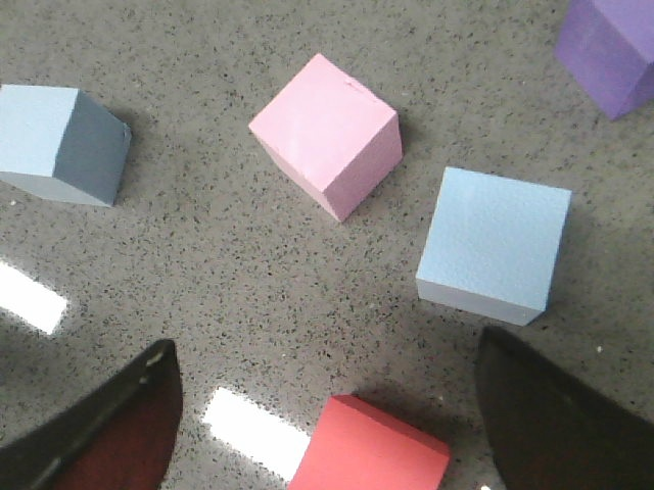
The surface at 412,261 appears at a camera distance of 30.7cm.
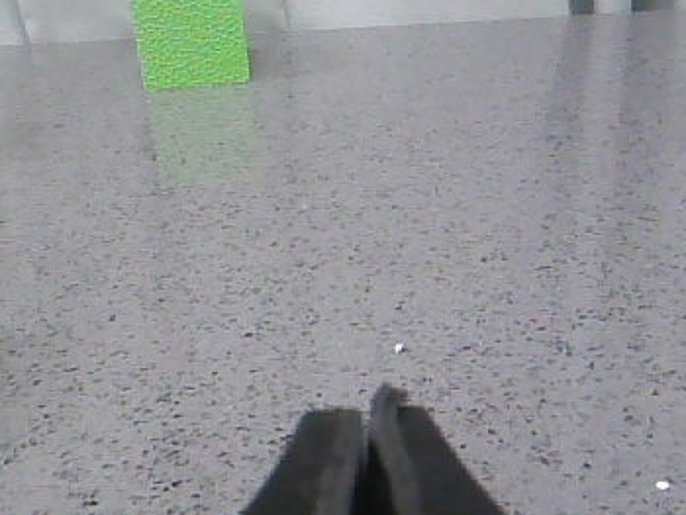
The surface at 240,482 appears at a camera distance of 23.6cm.
